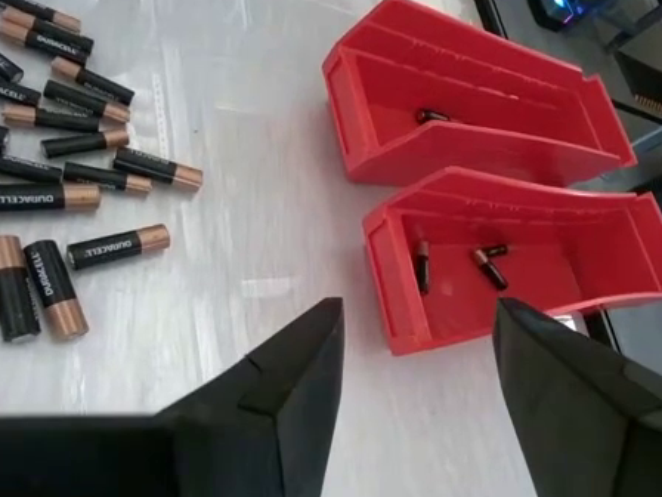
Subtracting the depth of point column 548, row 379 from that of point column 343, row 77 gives eleven inches.
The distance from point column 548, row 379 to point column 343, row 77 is twelve inches.
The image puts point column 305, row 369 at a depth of three inches.
